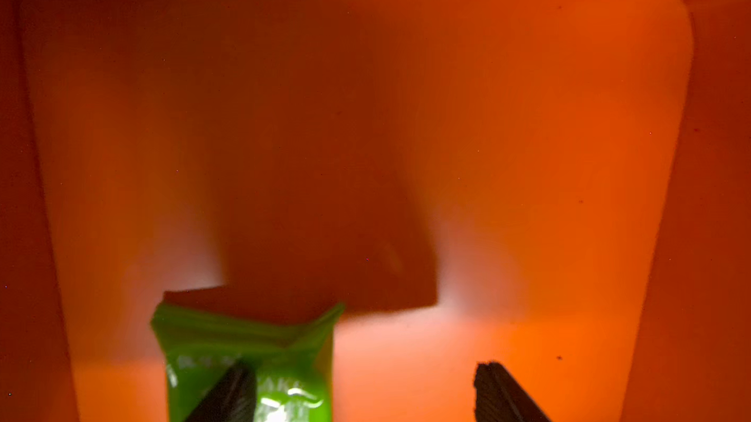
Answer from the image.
How far is the green cookie packet laterally from where the fingertips are?
(A) right: 4.5cm (B) left: 4.5cm
(B) left: 4.5cm
State the up/down offset of the green cookie packet from the gripper's pointing line in the end effector's frame.
Up: 0.8cm
